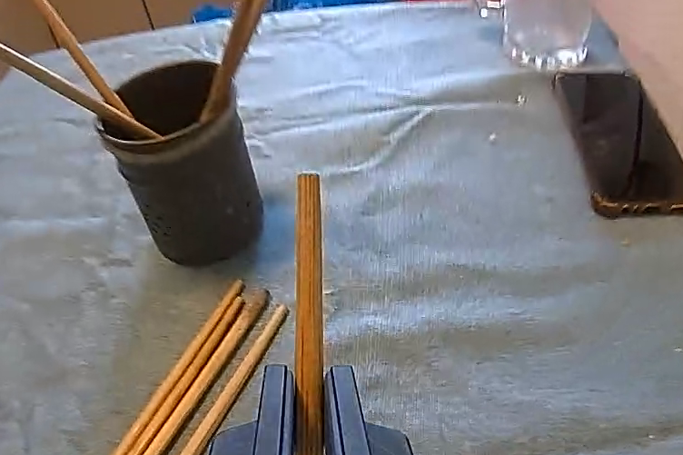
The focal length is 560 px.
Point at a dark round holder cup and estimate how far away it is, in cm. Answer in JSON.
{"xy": [190, 181], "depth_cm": 29.0}
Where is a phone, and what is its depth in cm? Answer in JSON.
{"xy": [634, 164], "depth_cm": 32.3}
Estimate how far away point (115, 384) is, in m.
0.286
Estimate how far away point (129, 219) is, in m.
0.382
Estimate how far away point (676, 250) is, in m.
0.280
